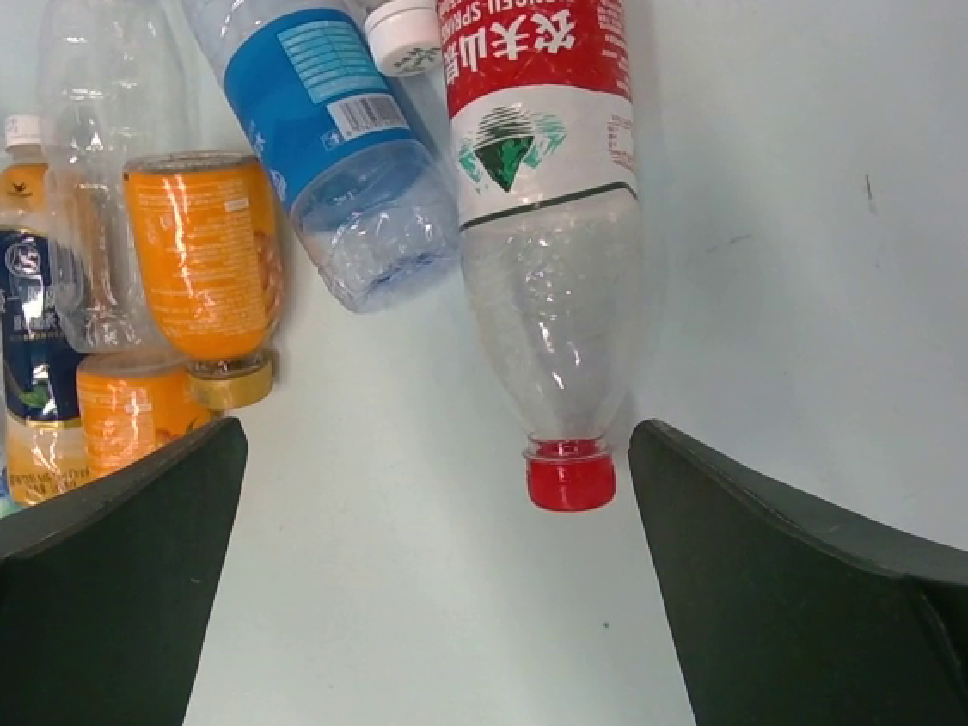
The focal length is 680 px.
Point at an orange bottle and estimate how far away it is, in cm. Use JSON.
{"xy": [202, 209], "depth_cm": 27.6}
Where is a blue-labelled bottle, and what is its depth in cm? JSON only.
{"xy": [361, 191], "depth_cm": 24.4}
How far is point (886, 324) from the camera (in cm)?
22.0
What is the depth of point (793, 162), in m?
0.226
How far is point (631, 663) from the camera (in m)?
0.276
